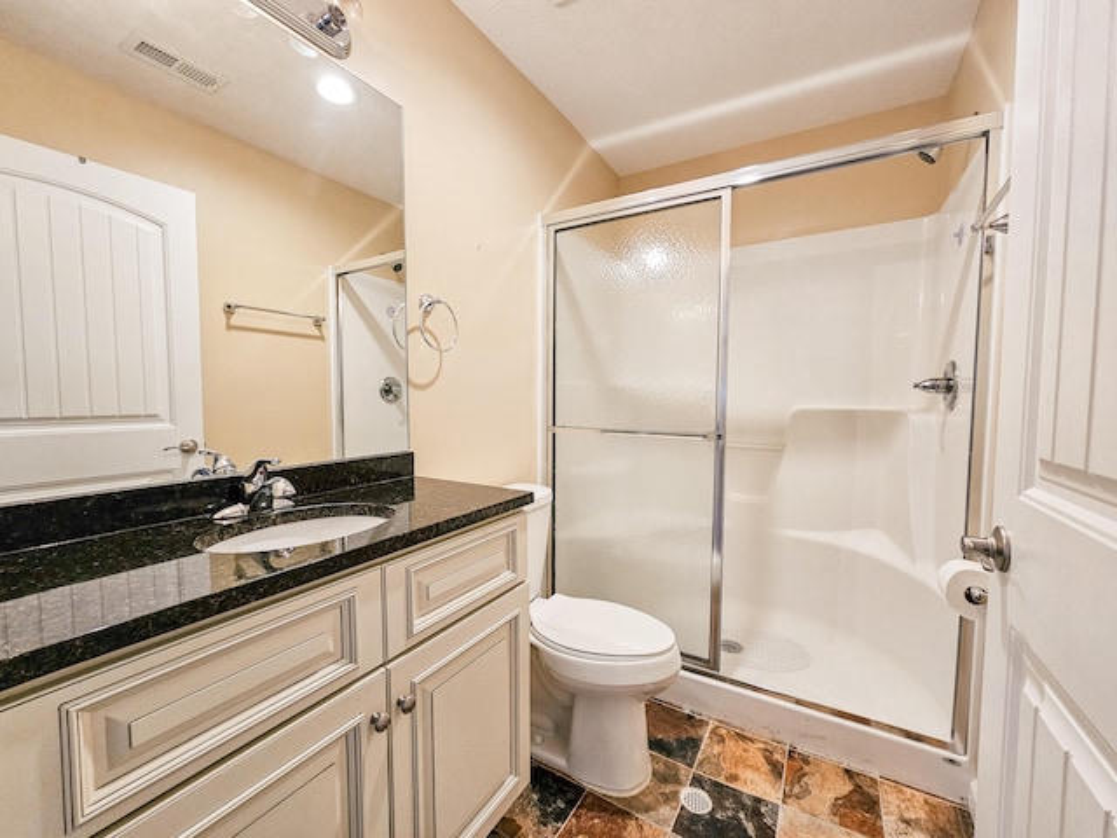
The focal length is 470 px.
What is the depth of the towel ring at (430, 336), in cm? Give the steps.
Edges: (438, 296), (438, 353)
True size ≈ 18.6 cm
Size in the image = 353 - 296 = 57 px
Depth = focal length × true size / size in the image = 470 × 18.6 / 57 = 153.4 cm
